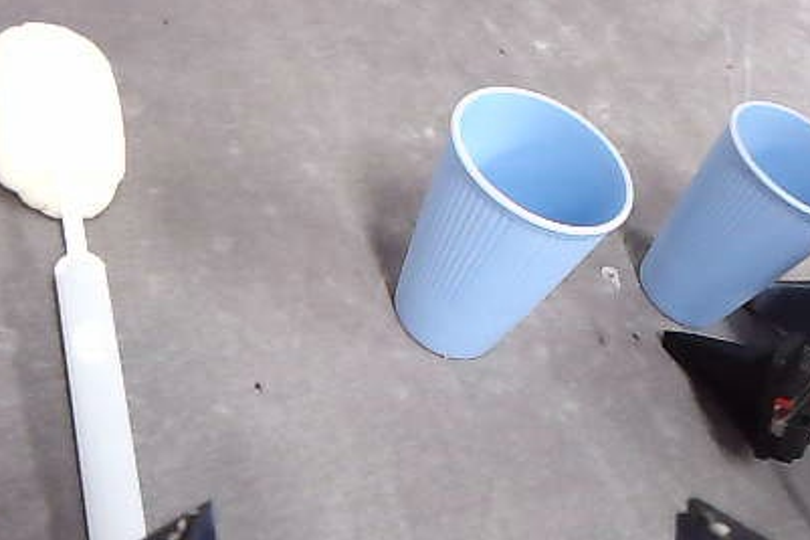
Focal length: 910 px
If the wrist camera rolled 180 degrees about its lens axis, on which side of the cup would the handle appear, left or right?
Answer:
right
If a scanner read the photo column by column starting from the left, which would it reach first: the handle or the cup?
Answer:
the handle
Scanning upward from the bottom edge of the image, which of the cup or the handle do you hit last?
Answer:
the cup
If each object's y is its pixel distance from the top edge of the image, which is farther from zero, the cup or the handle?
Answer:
the handle
